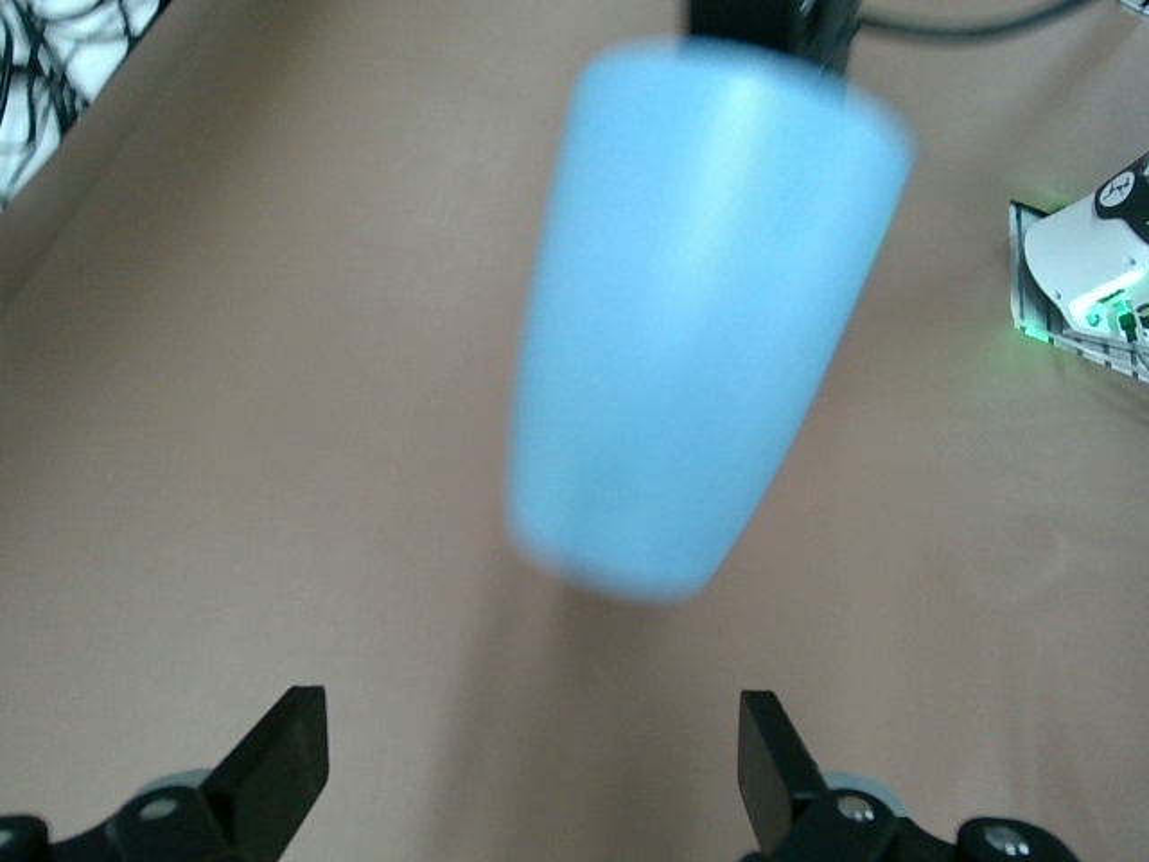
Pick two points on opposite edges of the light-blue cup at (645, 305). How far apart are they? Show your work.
Actual size: about 10.6 cm
Endpoints: (537, 265), (822, 373)
Size in the image = sqrt((822 - 537)^2 + (373 - 265)^2) = 305 px
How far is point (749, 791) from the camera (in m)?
0.14
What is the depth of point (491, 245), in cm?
63.6
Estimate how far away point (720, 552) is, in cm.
26.5
